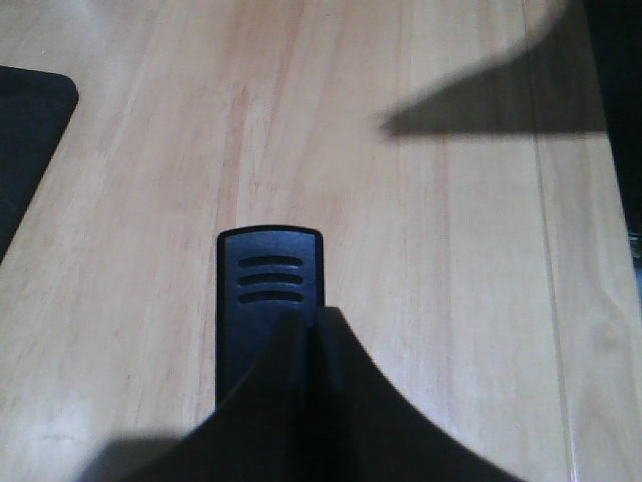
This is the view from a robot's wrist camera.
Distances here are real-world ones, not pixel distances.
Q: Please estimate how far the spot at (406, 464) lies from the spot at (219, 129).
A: 24.4 cm
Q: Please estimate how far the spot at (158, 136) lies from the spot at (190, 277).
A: 9.2 cm
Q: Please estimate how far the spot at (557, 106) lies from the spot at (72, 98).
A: 26.8 cm
